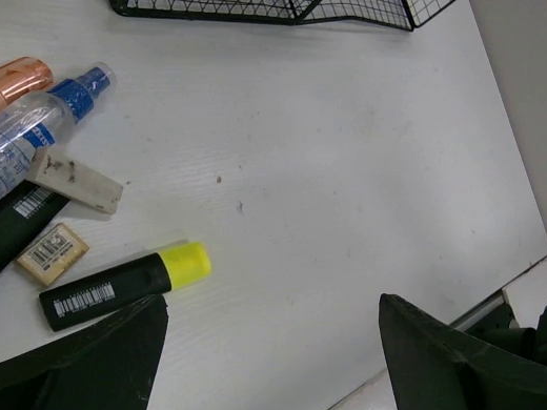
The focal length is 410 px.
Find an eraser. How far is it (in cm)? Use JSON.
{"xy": [76, 179], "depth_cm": 23.6}
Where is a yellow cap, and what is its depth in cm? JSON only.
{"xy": [186, 265], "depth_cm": 27.6}
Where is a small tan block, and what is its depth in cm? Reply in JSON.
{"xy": [49, 253], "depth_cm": 23.1}
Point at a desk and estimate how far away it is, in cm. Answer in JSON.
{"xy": [346, 158], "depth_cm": 41.4}
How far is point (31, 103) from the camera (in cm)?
23.1
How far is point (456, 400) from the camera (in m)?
0.082
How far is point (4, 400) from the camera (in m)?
0.065
